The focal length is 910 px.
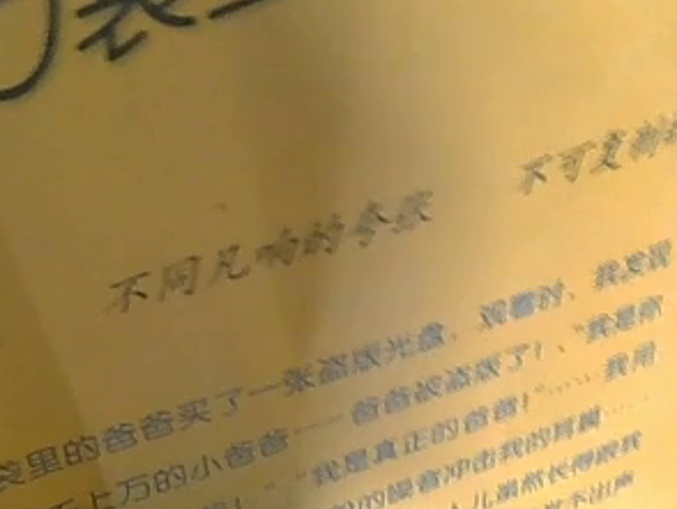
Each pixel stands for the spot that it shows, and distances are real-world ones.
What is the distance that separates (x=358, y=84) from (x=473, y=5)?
12 mm

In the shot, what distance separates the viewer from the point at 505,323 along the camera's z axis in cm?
10.0

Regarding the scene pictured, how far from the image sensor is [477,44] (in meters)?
0.08

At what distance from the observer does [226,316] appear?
8.2 centimetres

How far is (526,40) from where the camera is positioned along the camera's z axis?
0.275 ft

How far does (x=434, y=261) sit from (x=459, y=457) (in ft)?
0.09

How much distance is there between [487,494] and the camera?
0.11 metres

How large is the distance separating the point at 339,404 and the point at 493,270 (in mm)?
21

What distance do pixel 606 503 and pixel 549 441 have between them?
0.062ft

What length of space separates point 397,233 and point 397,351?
0.01 metres

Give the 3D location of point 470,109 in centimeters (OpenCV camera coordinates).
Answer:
(1.2, -1.3, 8.4)

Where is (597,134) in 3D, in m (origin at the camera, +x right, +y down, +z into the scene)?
(0.025, -0.012, 0.094)

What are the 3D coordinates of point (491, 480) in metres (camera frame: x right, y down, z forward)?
(0.018, 0.027, 0.112)

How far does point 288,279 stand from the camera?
0.274 feet

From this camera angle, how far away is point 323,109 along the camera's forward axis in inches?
3.03

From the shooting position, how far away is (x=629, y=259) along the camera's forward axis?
0.10m

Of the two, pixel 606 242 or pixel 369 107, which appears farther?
pixel 606 242

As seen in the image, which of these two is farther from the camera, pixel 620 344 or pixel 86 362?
pixel 620 344

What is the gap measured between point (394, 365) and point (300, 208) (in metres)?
0.02

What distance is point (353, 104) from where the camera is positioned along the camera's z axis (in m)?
0.08

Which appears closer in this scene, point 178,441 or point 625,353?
point 178,441
